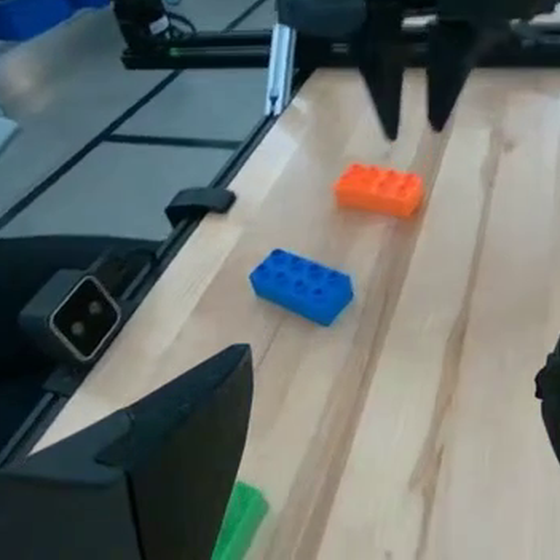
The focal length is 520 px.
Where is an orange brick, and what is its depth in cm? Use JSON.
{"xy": [377, 190], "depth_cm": 39.0}
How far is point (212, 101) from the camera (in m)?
2.532
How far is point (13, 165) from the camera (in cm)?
237.7
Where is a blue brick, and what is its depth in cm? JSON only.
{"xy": [299, 283], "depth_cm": 33.1}
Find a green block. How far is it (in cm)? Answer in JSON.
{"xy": [249, 506], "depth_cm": 23.9}
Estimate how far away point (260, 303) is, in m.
0.350
